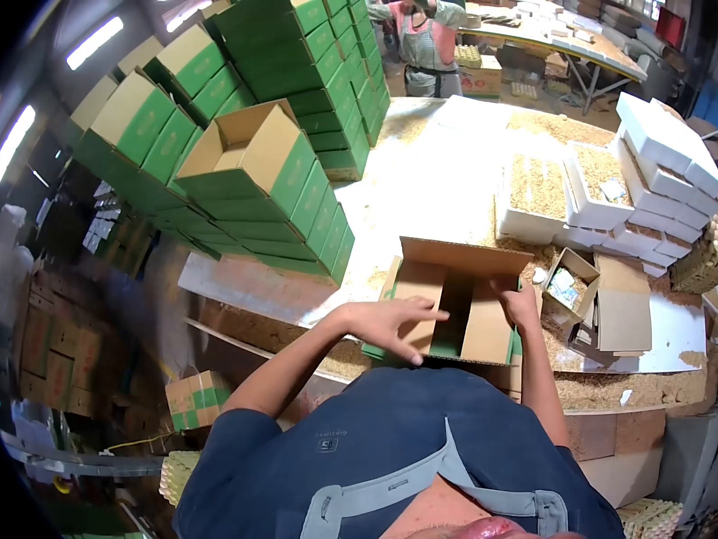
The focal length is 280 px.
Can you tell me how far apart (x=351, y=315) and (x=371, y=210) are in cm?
64.9

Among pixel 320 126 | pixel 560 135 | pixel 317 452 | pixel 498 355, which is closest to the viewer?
pixel 317 452

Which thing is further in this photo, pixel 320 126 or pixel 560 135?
pixel 560 135

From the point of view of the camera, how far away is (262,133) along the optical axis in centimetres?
45.6

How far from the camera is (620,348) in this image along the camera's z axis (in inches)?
18.18

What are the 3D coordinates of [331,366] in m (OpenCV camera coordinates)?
(-0.100, 0.336, 0.918)

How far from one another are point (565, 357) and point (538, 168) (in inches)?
22.51

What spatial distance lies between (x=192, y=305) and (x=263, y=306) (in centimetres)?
133.4

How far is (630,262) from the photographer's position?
56.1 cm

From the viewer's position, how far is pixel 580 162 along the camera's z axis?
1.776 ft

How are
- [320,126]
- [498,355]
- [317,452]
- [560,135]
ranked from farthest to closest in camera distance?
[560,135]
[320,126]
[498,355]
[317,452]

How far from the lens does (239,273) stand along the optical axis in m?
1.012

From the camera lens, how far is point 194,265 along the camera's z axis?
1.089 metres

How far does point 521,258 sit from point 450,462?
0.377m

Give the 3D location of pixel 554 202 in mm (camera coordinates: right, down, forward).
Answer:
(525, -184, 593)

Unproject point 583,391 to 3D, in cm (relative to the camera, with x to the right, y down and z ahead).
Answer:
(69.8, 39.8, 59.0)

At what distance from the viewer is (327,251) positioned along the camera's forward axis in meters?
0.765

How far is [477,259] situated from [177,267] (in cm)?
212.5

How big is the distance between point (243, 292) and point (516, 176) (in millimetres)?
984

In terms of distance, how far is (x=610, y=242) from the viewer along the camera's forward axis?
0.578 metres

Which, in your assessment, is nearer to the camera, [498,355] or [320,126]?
[498,355]

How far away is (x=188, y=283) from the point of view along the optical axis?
103.1 centimetres
